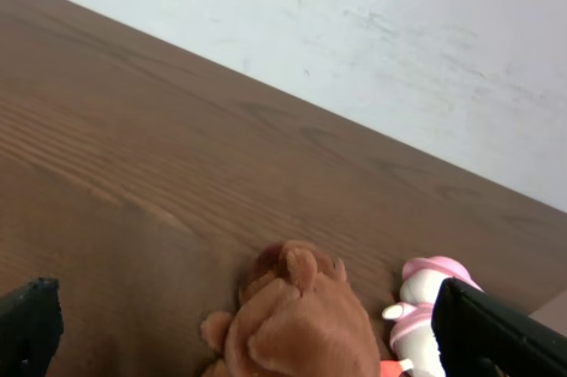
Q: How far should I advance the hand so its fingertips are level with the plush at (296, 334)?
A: The plush at (296, 334): 56mm.
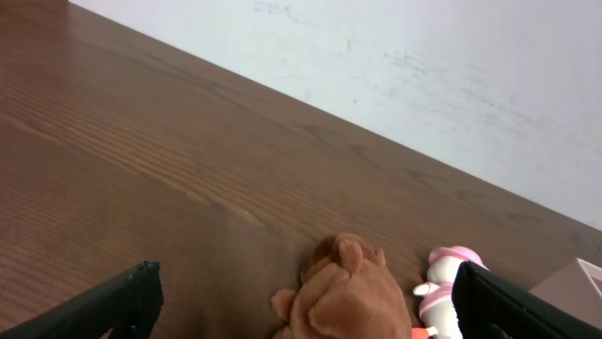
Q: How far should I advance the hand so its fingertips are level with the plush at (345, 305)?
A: The plush at (345, 305): 57mm.
